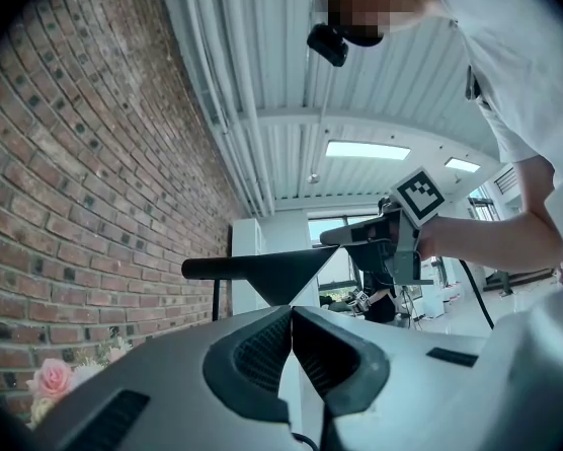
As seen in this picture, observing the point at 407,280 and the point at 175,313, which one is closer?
the point at 407,280

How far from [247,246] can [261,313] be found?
156.0 centimetres

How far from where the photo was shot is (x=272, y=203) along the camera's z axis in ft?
8.841

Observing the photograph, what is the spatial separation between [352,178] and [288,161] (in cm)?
138.6

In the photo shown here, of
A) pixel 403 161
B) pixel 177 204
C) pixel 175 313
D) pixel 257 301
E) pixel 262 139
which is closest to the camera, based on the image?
pixel 175 313

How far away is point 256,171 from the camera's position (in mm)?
2082

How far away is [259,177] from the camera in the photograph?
2.116m

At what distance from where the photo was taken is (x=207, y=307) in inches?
40.07

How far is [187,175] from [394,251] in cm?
118.0

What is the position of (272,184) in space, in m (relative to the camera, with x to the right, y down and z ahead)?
(-0.164, -0.762, 2.823)

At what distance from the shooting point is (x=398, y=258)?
178mm

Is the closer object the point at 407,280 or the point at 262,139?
the point at 407,280

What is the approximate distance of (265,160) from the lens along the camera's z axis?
225.6 cm

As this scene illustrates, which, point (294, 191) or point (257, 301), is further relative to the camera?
point (294, 191)

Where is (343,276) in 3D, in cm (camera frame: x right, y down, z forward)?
(131.5, 107.4, 299.3)

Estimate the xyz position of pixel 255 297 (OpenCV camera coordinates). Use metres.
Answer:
(-0.256, 0.700, 1.397)

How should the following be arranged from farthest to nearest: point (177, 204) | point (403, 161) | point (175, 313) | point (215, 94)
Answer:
point (403, 161) → point (215, 94) → point (177, 204) → point (175, 313)

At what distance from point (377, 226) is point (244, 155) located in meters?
1.721

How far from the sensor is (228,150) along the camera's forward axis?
63.30 inches

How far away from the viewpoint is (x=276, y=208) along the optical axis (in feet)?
10.503

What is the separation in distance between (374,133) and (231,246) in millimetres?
2477

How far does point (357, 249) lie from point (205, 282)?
1.156m

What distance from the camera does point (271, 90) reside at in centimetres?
131.4
